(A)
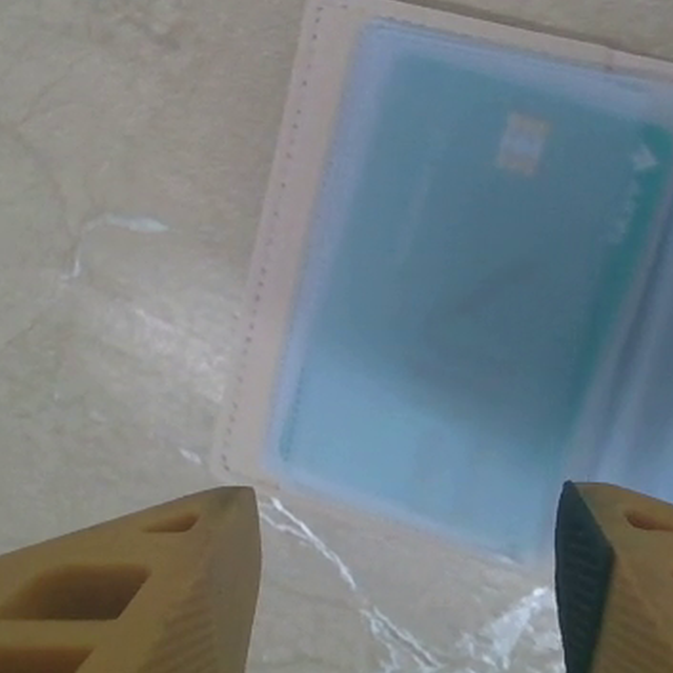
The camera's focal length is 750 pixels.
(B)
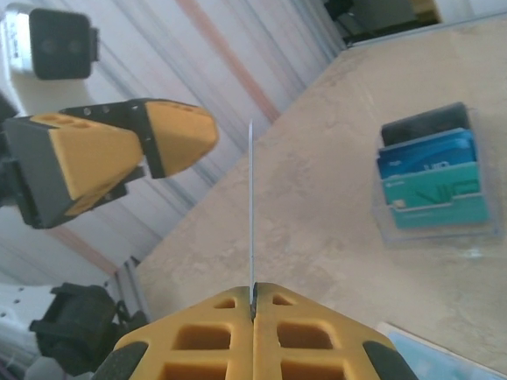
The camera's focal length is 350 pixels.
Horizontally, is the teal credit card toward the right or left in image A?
right
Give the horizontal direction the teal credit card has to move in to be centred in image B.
left
